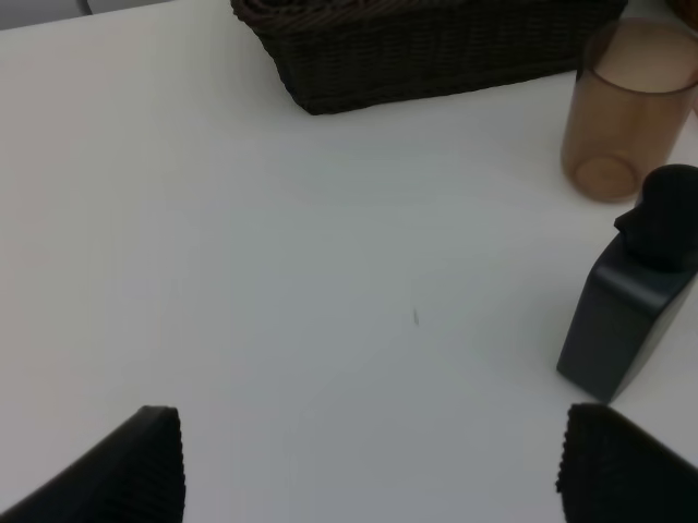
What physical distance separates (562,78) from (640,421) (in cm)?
28.0

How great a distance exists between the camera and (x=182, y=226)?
43.4 centimetres

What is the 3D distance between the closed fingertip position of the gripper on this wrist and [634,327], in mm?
201

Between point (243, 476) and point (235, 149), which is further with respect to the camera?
point (235, 149)

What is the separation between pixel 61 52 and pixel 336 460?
1.343ft

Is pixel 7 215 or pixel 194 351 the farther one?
pixel 7 215

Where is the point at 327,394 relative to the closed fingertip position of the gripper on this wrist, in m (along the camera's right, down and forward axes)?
(-0.018, 0.040, 0.237)

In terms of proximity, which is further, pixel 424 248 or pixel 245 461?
pixel 424 248

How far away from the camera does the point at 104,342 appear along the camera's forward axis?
0.384 metres

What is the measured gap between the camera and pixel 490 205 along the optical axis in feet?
1.440

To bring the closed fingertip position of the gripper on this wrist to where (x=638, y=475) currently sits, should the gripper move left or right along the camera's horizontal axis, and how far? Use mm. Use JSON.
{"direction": "right", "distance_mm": 37}

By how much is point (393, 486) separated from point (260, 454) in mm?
70

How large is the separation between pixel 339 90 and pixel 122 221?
17.6 cm

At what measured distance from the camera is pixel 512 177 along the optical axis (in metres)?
0.453

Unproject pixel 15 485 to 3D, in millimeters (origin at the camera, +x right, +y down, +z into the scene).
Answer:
(-171, 111, 336)

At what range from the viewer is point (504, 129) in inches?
18.96

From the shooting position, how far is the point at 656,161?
395 millimetres

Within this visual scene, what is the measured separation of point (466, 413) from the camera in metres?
0.352

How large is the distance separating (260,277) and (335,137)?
0.431 ft

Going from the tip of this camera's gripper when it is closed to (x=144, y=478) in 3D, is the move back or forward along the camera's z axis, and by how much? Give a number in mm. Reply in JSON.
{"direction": "back", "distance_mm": 22}

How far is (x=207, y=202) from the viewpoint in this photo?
0.446m

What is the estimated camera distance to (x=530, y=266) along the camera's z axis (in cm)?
40.8

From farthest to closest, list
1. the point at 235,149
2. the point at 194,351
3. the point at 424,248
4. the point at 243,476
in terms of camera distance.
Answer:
the point at 235,149, the point at 424,248, the point at 194,351, the point at 243,476

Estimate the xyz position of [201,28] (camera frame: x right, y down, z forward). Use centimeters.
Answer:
(-12.9, -19.8, 55.8)

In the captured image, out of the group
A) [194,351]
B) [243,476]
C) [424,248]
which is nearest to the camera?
[243,476]

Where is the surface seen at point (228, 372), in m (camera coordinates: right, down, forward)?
(-0.071, 0.060, 0.371)

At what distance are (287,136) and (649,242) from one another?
11.21 inches
